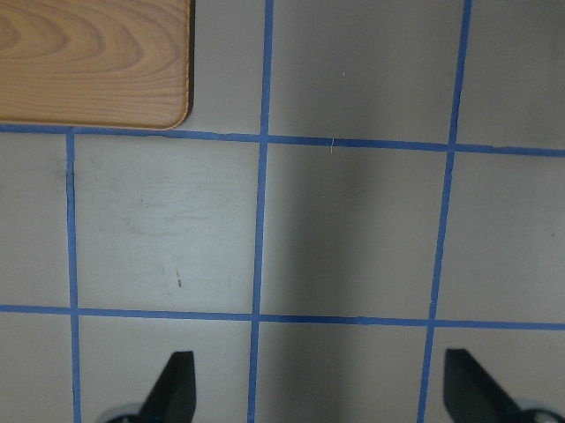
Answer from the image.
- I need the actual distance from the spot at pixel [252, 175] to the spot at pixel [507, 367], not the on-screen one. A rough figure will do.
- 45 cm.
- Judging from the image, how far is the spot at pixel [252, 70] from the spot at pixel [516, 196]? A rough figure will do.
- 38 cm.
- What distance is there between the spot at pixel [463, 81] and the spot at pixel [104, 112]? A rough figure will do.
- 45 cm.
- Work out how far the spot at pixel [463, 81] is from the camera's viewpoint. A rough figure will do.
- 51 cm.
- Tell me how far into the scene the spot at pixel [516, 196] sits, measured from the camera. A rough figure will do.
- 54 cm.
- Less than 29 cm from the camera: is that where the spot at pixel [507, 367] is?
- No.
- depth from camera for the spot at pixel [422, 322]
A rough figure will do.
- 56 cm.
